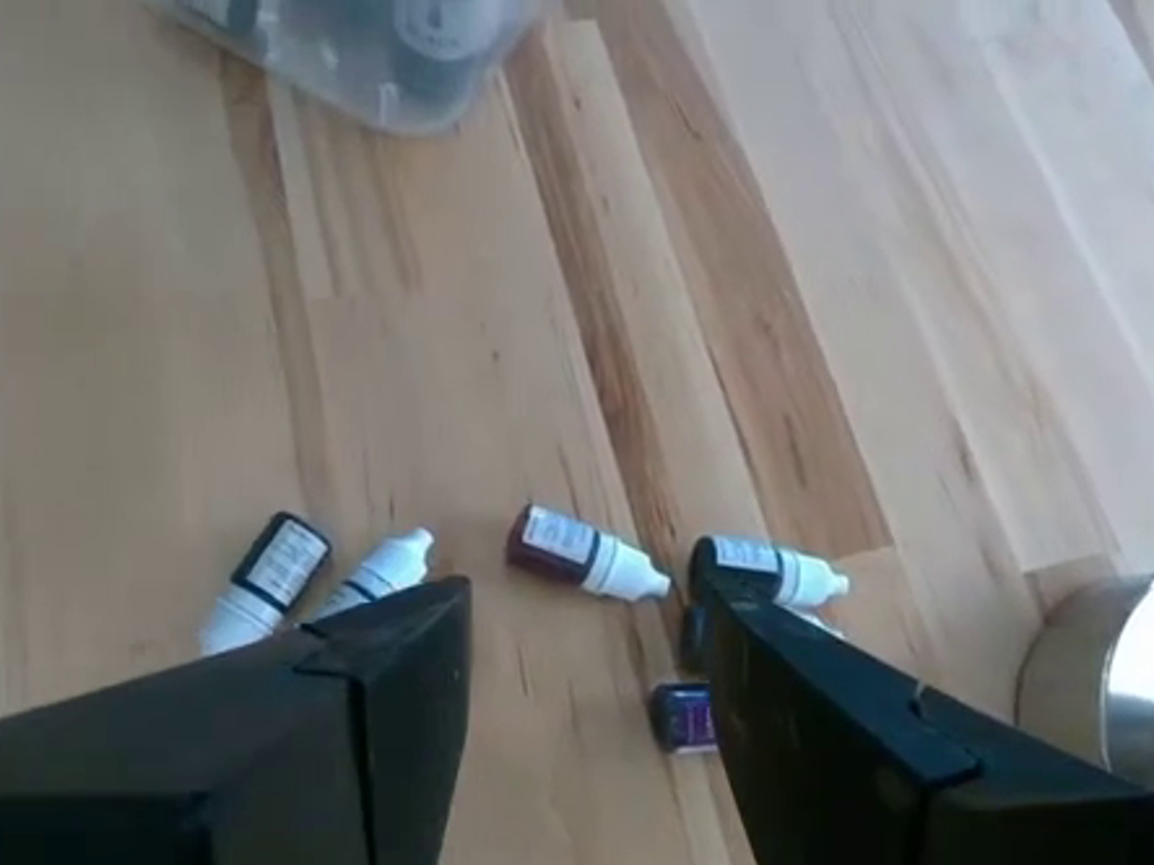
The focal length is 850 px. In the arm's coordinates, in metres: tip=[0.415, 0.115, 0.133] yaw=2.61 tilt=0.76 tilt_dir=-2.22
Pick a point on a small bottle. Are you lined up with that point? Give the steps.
Small bottle: at (562, 549)
Spot straight below the gripper: (497, 725)
Error right in the image ≈ 0.017 m
Error up in the image ≈ 0.047 m
Image right, in the arm's axes = (cos(yaw), sin(yaw)) = (cos(2.61), sin(2.61)) = (-0.862, 0.507)
Image up, in the arm's axes = (-sin(yaw), cos(yaw)) = (-0.507, -0.862)
Move = error right × image right + error up × image up = 0.017 × (-0.862, 0.507) + 0.047 × (-0.507, -0.862) = (-0.038, -0.032) m
New position = tip + move = (0.415, 0.115) + (-0.038, -0.032) = (0.377, 0.083) m
Length of the move = √((-0.038)² + (-0.032)²) = 0.050 m
Lined up (within 0.02 m)? 0.050 ≥ 0.02, so no
